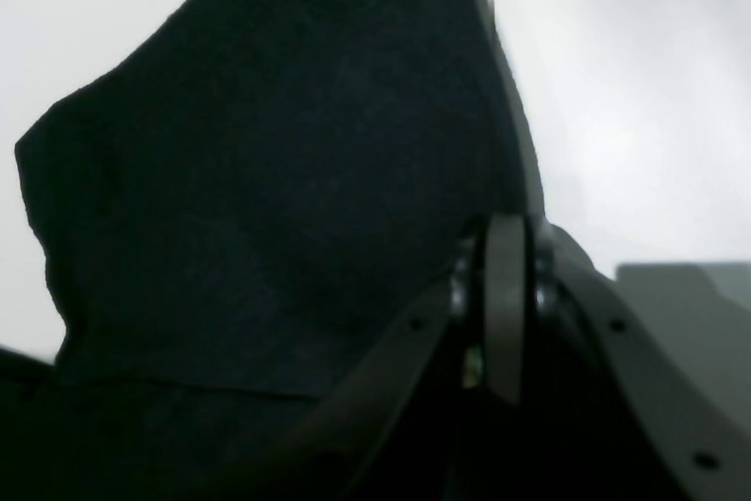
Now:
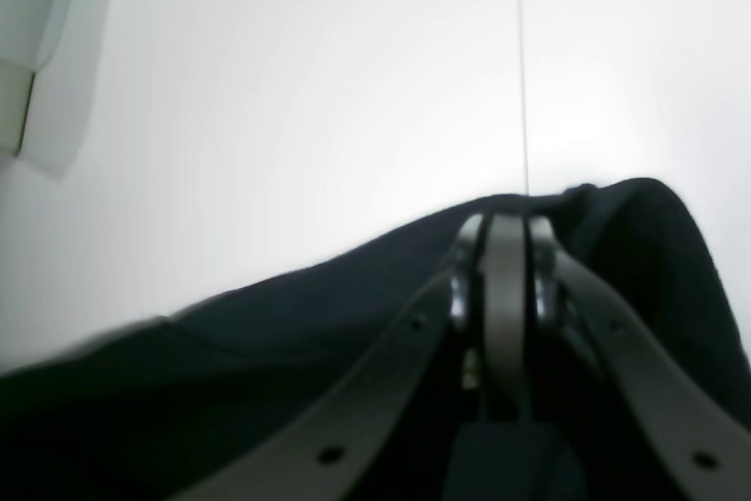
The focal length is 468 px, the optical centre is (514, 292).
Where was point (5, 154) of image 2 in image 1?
out of view
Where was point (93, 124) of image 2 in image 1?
out of view
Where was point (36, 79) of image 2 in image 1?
out of view
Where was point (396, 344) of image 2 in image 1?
on the gripper
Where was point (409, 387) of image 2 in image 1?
on the gripper
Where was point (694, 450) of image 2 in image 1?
on the gripper
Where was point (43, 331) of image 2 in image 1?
out of view
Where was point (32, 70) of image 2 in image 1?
out of view
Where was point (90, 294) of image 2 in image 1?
out of view
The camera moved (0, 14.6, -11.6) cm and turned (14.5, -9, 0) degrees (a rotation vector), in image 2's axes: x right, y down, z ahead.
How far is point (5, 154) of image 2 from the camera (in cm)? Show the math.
Match in image 1: out of view, so can't triangulate
Depth by eye ≈ 52.2 cm
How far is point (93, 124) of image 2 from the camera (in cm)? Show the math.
Match in image 1: out of view, so can't triangulate
Depth by eye ≈ 44.4 cm
